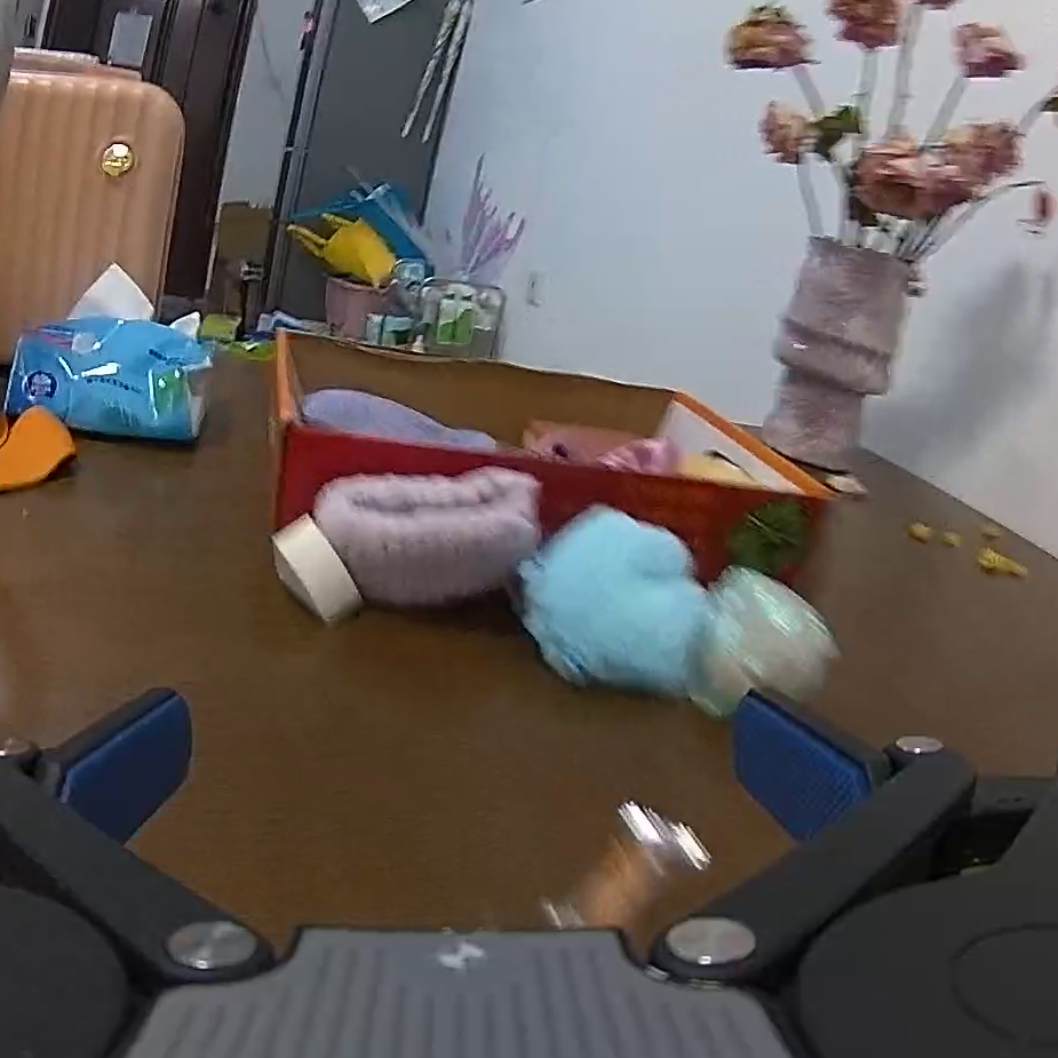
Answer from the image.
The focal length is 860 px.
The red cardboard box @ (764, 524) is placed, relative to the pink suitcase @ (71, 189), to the right in this shot.
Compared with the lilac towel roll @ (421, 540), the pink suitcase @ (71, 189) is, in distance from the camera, farther.
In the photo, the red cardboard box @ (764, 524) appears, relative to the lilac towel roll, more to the right.
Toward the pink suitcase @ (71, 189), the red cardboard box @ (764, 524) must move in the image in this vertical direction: up.
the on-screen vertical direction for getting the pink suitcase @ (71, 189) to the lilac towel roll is down
